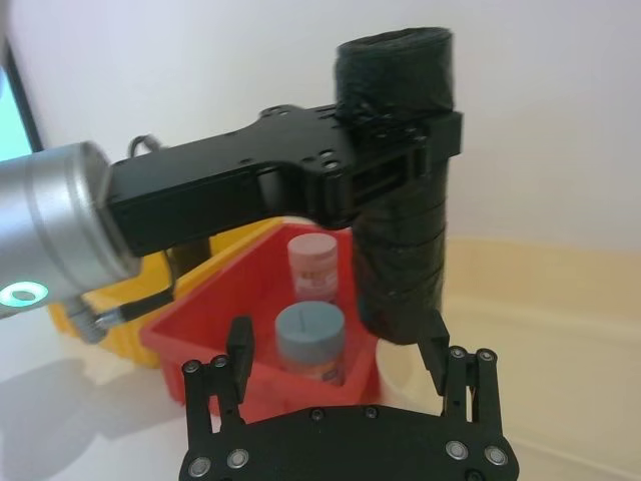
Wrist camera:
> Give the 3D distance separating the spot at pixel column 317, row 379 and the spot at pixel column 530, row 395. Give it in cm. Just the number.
18.5
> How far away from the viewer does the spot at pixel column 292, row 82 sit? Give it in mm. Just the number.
510
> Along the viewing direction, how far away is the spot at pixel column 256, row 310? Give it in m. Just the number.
0.436
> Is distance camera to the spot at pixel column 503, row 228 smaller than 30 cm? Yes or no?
No
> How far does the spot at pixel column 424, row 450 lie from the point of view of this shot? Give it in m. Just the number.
0.102
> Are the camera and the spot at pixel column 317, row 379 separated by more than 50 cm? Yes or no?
No
